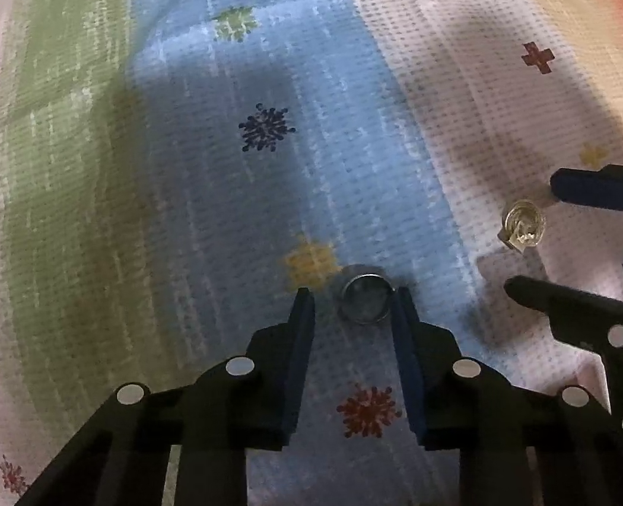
- Where in the image do you see a patchwork cloth, and how far from the camera (in millimeters)?
- (204, 68), 144 mm
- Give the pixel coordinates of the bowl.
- Bowl not visible.
